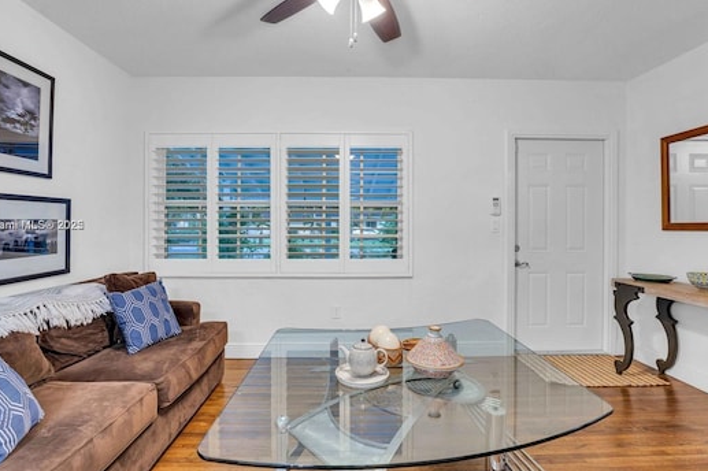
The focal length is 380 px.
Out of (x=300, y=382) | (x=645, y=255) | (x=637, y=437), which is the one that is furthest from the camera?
(x=645, y=255)

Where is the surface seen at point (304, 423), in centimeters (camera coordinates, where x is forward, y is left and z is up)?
(138, 18, -67)

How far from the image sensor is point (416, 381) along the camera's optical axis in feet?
5.48

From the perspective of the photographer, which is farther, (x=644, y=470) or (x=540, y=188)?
(x=540, y=188)

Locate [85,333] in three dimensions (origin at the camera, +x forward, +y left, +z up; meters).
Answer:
(2.22, 1.57, -0.57)

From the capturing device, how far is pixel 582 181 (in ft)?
11.8

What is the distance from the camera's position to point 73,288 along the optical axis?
2329 mm

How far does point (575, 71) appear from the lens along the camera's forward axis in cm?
331

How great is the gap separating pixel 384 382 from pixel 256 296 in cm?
207

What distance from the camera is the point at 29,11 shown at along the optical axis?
228 cm

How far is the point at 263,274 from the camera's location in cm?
345

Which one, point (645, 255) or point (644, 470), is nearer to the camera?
point (644, 470)

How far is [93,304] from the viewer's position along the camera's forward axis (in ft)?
7.52

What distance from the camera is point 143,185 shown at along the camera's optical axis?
3.40 m

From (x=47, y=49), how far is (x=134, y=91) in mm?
968

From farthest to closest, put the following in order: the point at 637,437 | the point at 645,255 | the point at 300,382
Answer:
the point at 645,255 > the point at 637,437 > the point at 300,382

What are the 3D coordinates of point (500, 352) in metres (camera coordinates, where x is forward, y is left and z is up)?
(2.03, -0.76, -0.61)

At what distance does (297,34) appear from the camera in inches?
104

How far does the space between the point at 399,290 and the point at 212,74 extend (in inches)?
101

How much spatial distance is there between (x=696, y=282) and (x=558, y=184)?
4.23 ft

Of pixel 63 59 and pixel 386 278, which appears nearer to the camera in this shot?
pixel 63 59

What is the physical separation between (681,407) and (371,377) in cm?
237

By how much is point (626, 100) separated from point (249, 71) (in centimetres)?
344
